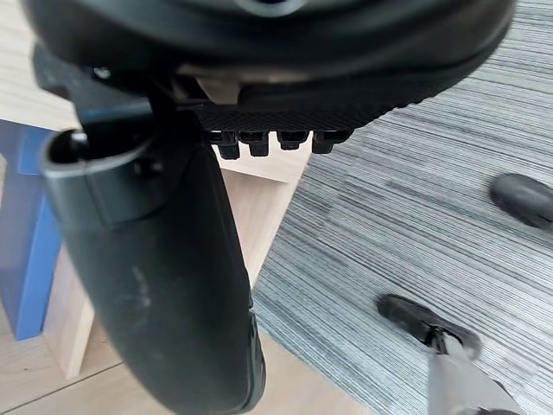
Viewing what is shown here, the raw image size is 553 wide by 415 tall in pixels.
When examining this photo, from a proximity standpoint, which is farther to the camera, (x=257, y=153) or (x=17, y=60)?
(x=17, y=60)

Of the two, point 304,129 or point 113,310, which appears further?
point 304,129

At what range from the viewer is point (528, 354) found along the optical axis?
45.1cm

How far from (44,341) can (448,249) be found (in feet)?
2.56

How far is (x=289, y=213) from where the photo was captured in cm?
71.6

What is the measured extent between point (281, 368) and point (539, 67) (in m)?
0.84

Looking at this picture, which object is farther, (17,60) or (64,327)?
(64,327)

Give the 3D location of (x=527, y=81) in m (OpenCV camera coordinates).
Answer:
(0.446, -0.233, 0.464)

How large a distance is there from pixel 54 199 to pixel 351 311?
26.01 inches

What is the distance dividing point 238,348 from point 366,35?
0.260 ft

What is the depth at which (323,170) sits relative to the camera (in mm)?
667

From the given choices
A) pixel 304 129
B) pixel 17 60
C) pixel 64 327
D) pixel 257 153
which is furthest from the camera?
pixel 64 327

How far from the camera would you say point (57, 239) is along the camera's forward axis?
0.43 m

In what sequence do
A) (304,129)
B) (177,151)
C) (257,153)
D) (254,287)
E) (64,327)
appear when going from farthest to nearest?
(254,287) → (64,327) → (257,153) → (304,129) → (177,151)

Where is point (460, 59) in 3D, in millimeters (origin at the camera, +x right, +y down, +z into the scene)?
(32, -27, 46)

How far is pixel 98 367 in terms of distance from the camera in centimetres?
46.7

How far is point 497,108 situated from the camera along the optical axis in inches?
19.22

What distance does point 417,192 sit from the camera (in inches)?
21.89

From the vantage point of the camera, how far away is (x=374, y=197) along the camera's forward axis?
60.2 cm

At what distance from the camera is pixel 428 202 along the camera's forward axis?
546mm

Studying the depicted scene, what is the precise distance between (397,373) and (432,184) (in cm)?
41.4

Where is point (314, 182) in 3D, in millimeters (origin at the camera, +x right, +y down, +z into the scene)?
(84, -71, 680)

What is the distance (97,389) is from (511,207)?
0.80 metres
